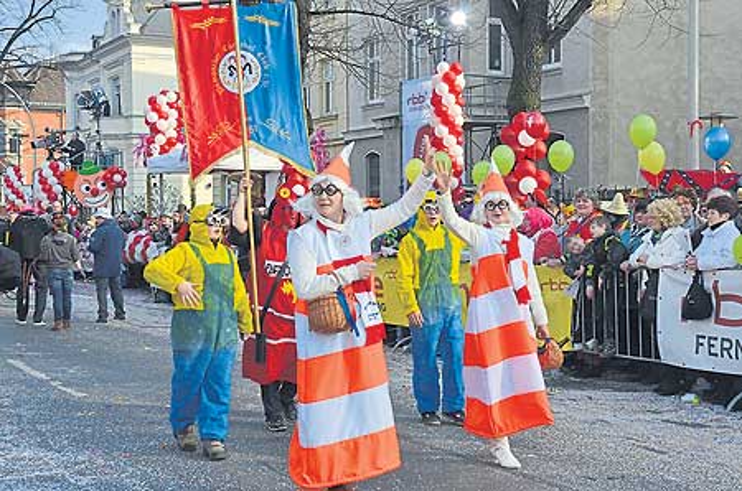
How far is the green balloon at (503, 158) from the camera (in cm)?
1288.3
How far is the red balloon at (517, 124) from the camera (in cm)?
1302.3
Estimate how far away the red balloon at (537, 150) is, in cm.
1284.4
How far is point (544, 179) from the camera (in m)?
12.680
